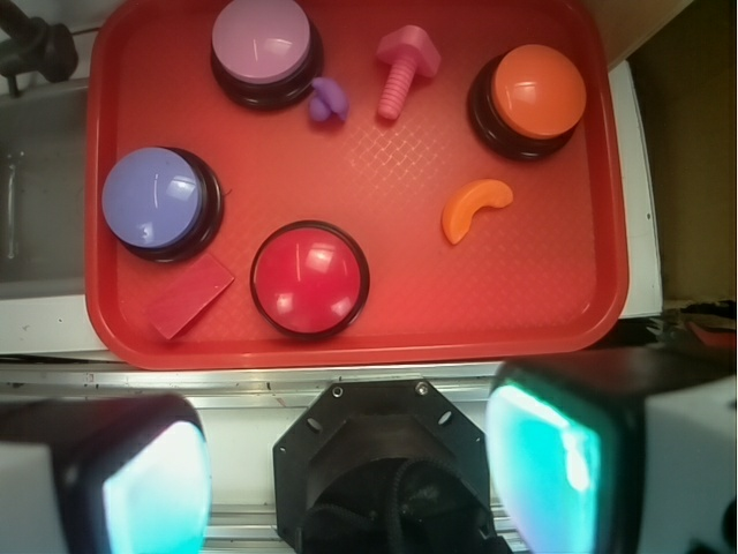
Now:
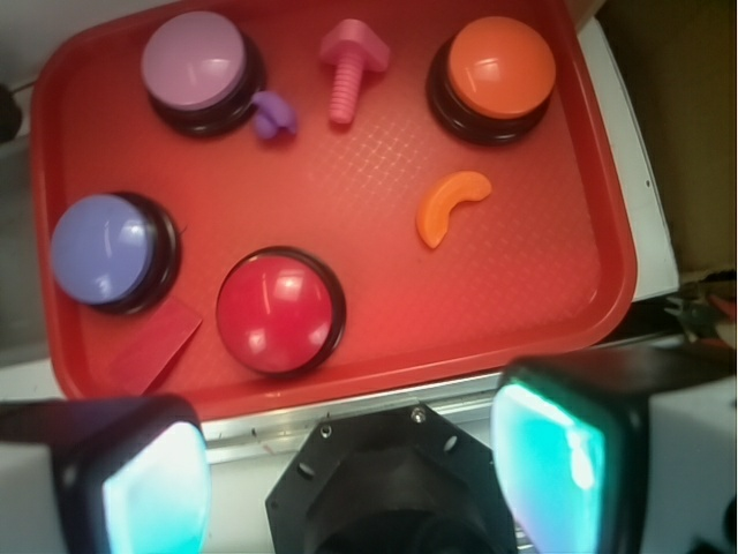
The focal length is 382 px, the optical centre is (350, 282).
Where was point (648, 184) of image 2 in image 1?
[649, 216]
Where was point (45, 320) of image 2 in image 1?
[81, 257]
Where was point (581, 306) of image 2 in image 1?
[574, 315]
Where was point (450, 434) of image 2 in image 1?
[446, 410]
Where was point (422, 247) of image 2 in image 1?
[444, 242]
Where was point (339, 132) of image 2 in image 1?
[384, 126]
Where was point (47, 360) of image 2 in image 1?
[80, 296]
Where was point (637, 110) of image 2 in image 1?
[649, 149]
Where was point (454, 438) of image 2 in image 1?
[449, 413]
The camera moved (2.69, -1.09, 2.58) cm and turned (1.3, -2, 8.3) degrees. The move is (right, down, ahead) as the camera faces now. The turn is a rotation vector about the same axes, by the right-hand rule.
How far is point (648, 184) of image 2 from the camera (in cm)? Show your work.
In image 1: (649, 216)
Lens distortion: too large to triangulate
Depth by eye ~ 26.9 cm
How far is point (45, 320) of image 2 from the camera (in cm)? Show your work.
In image 1: (81, 257)
Lens distortion: too large to triangulate
Depth by eye ~ 27.1 cm
